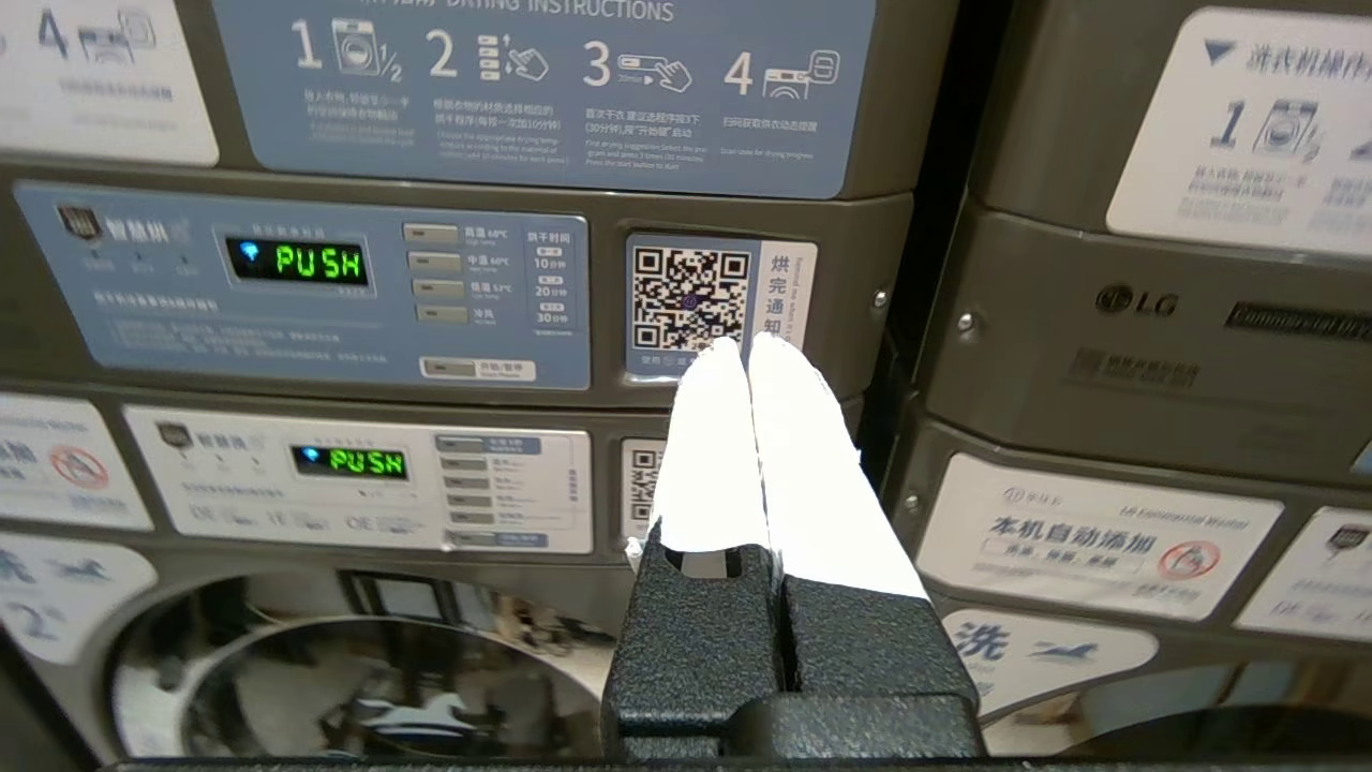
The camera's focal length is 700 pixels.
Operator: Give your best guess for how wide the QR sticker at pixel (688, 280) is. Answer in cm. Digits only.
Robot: 6.2
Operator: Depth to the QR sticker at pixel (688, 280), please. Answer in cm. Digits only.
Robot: 37.0
